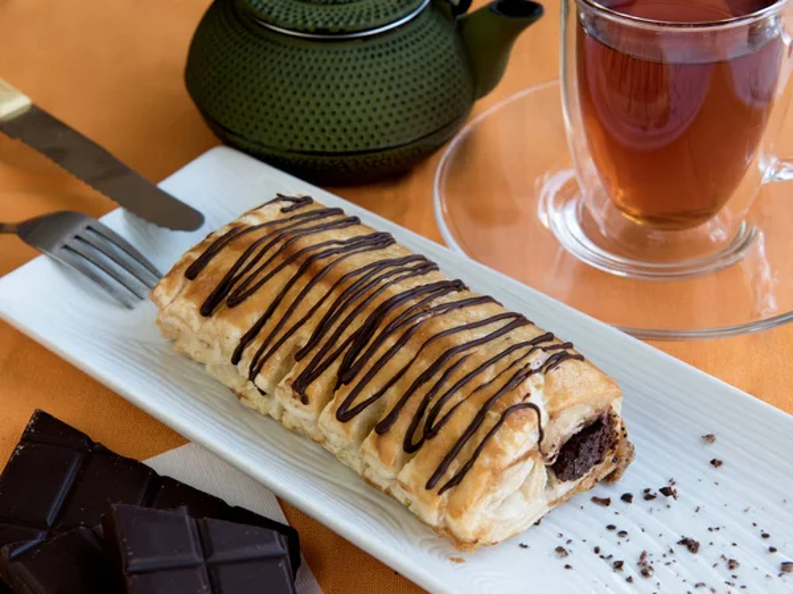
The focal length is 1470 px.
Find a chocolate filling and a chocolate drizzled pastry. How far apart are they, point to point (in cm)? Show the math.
Chocolate filling: at (584, 450), depth ≈ 42.4 cm
Chocolate drizzled pastry: at (394, 367), depth ≈ 43.3 cm
Difference across the image ≈ 6.0 cm
Depth difference = 43.3 − 42.4 = 0.9 cm
Total distance = √(difference across the image² + depth difference²) = √(6.0² + 0.9²) = 6.1 cm
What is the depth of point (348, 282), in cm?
45.5
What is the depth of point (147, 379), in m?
0.466
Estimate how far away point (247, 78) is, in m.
0.530
